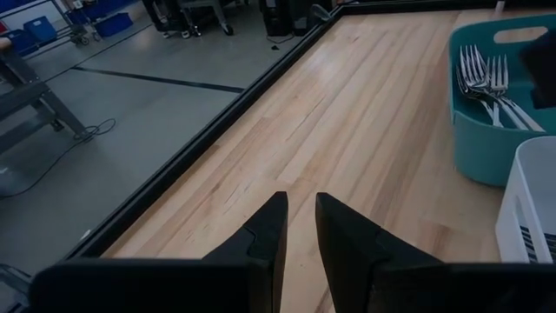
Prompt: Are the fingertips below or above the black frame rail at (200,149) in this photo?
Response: below

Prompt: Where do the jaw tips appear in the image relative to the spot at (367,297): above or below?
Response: above

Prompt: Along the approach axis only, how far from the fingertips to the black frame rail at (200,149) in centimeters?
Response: 28.9 cm

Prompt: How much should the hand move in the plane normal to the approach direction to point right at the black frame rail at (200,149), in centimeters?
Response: 12.6 cm left / 7.0 cm down

